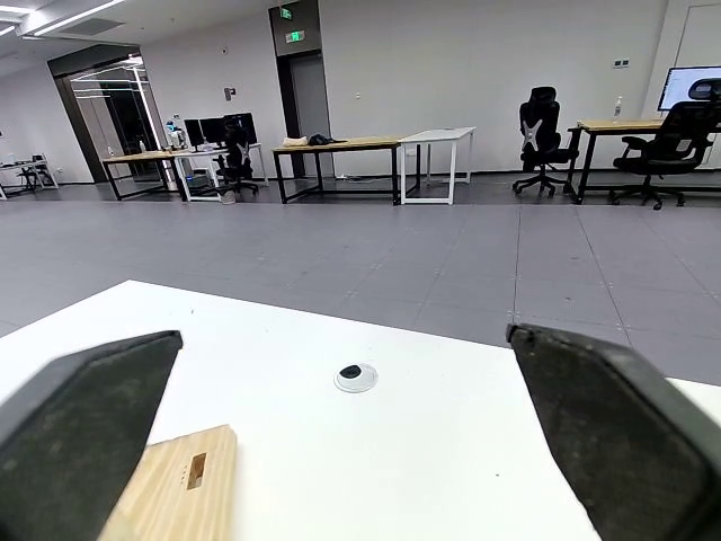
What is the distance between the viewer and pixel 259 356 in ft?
1.541

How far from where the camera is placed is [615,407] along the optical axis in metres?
0.061

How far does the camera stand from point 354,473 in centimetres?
31.1

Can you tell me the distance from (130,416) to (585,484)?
0.096 meters

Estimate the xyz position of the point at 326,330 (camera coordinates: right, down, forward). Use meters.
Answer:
(-0.041, 0.043, 0.502)

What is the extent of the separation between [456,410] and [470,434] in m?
0.030

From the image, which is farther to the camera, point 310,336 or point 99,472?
point 310,336

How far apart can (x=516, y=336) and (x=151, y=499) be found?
1.103 ft

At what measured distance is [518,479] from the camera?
28.9 cm

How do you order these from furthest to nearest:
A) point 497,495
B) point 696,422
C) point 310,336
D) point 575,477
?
point 310,336 > point 497,495 > point 575,477 > point 696,422

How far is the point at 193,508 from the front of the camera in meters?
0.283

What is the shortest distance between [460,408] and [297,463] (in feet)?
0.567

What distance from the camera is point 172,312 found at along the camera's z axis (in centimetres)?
59.9

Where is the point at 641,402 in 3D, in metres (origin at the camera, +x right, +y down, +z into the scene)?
(0.047, 0.017, 0.056)

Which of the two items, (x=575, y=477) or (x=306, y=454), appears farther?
(x=306, y=454)

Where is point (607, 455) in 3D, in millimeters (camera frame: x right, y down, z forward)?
(47, 29, 64)

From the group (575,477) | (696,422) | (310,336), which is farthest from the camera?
(310,336)

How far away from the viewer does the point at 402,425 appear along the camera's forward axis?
0.350 metres

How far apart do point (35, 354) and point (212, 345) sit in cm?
29.5

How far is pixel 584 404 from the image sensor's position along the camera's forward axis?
69 mm

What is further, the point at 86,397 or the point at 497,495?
the point at 497,495

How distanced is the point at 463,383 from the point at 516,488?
0.396 feet

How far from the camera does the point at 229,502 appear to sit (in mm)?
293
